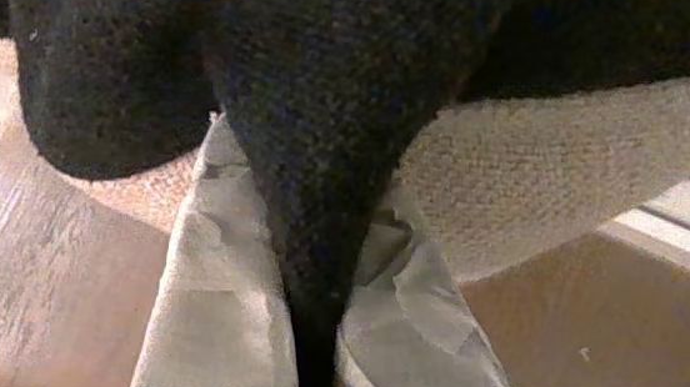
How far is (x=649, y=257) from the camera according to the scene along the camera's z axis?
805 mm

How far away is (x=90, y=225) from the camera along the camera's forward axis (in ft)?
4.011

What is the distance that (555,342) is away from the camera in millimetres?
824

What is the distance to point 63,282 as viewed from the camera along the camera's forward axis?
121.7 cm

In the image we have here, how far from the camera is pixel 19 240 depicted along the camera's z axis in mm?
1308
